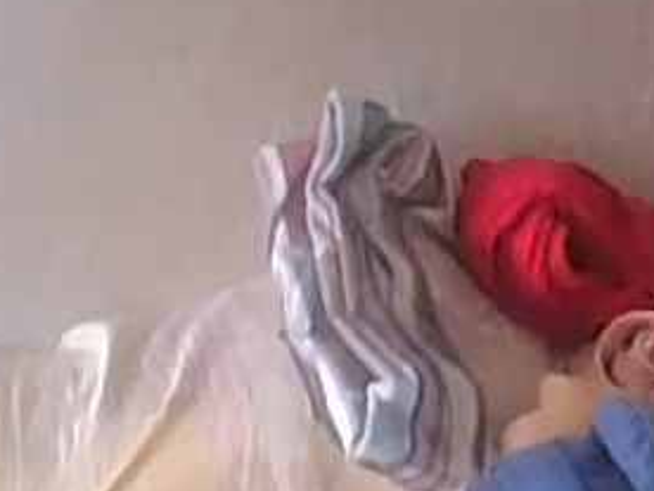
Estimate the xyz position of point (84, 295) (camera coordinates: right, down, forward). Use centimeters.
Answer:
(-15.9, 3.3, 86.8)

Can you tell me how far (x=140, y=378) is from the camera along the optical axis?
76.1 cm

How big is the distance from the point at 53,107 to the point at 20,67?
0.032 meters

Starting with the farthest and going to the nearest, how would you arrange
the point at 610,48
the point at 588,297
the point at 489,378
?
1. the point at 610,48
2. the point at 588,297
3. the point at 489,378

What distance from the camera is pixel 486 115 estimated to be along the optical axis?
843 mm

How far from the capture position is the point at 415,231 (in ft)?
2.452

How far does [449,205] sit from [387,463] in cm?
18.3

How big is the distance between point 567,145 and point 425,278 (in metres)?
0.210

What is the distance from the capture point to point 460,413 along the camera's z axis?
0.633 m

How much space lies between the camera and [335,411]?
0.646 m

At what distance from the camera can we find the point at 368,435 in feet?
2.059

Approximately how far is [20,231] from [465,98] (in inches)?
11.44

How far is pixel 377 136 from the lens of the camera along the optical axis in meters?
0.734

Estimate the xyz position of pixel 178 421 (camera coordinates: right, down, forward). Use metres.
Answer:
(-0.080, 0.094, 0.715)

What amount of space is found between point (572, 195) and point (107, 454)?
29.5 centimetres

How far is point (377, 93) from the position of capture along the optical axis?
2.673ft

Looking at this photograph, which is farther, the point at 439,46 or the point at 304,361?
the point at 439,46

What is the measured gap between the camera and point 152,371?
764 millimetres

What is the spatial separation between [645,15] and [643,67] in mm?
42

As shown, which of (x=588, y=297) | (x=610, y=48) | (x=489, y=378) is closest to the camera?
(x=489, y=378)

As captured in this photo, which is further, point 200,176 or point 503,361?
point 200,176

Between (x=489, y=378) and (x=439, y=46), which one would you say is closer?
(x=489, y=378)

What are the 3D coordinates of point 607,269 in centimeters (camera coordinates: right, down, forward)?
(15.6, 1.3, 76.0)
